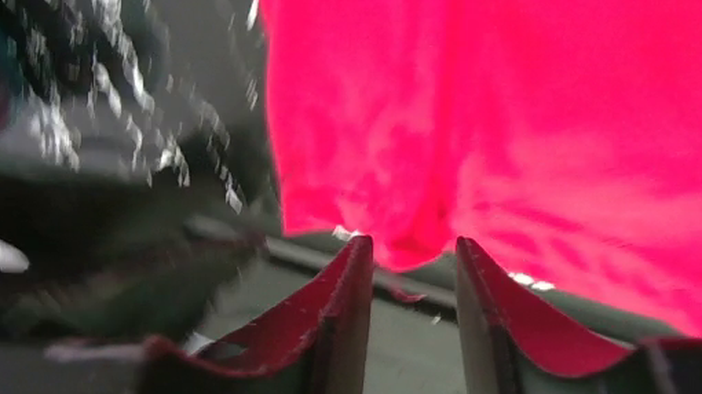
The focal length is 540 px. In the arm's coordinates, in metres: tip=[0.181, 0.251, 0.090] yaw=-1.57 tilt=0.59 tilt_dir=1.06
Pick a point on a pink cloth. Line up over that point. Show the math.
Pink cloth: at (570, 55)
Where the gripper would land: (511, 137)
Error right in the picture ≈ 0.016 m
Error up in the picture ≈ 0.033 m
Picture right, in the arm's axes = (cos(yaw), sin(yaw)) = (cos(-1.57), sin(-1.57)) = (0.001, -1.000)
Picture up, in the arm's axes = (-sin(yaw), cos(yaw)) = (1.000, 0.001)
Move = error right · picture right + error up · picture up = 0.016 · (0.001, -1.000) + 0.033 · (1.000, 0.001) = (0.033, -0.016) m
New position = tip + move = (0.181, 0.251) + (0.033, -0.016) = (0.214, 0.235) m
Length of the move = √(0.033² + (-0.016)²) = 0.037 m
Lined up before moving (within 0.02 m)? 0.037 ≥ 0.02, so no
